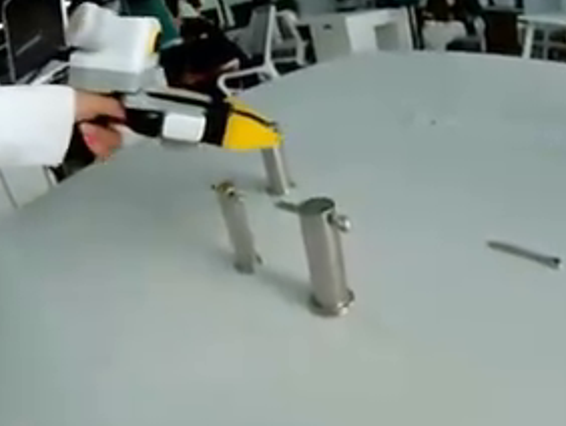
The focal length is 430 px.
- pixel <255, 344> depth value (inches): 8.9
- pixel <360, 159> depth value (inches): 16.9
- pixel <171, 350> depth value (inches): 9.2
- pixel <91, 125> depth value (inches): 12.8
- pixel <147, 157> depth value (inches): 24.2
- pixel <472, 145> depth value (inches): 16.6
